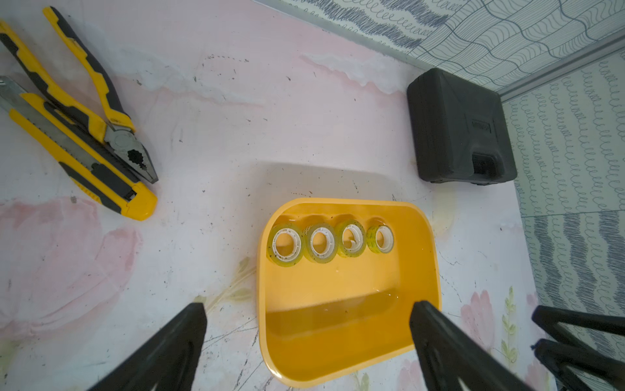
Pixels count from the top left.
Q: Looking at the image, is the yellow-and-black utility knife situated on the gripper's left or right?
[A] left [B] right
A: A
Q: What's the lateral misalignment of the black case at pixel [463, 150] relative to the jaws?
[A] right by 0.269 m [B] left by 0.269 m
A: A
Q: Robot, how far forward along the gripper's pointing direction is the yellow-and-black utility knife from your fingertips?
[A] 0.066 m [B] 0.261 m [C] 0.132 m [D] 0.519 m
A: C
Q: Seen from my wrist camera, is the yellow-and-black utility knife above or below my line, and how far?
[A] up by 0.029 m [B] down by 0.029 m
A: A
